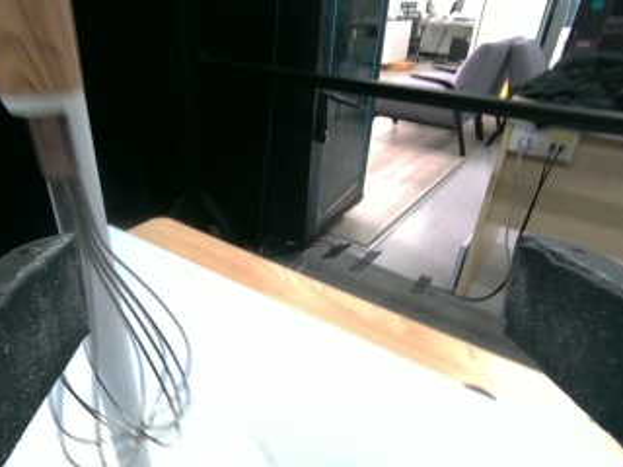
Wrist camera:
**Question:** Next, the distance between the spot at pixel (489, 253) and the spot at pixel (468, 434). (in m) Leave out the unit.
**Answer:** 1.71

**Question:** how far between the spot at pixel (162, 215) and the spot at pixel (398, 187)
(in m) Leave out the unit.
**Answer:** 1.52

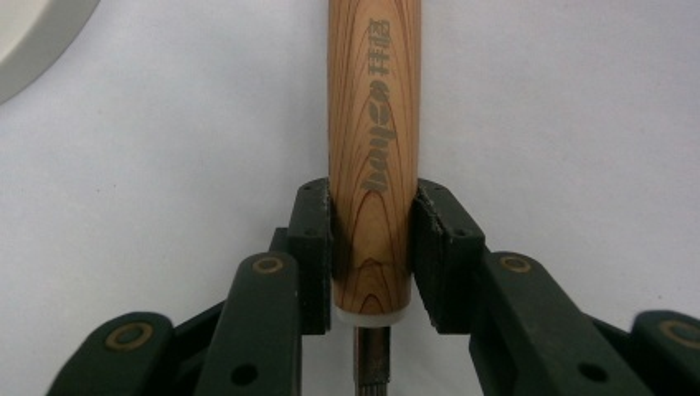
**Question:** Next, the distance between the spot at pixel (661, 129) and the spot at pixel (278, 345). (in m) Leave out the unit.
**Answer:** 0.11

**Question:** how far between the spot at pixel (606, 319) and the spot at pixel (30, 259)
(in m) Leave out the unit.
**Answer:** 0.19

